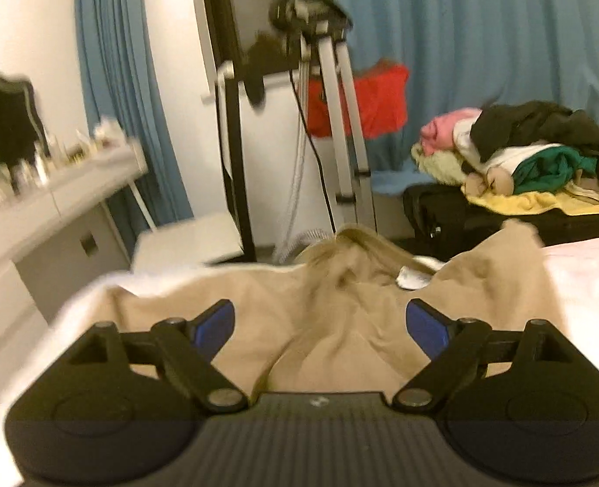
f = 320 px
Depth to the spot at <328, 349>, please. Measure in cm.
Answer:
~22.4cm
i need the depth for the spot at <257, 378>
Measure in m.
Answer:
~0.218m
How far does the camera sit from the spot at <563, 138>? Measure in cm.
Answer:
~64.2cm
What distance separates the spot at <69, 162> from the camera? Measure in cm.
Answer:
~112.8cm
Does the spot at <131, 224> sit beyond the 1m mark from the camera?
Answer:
yes
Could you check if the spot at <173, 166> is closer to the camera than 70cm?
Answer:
no
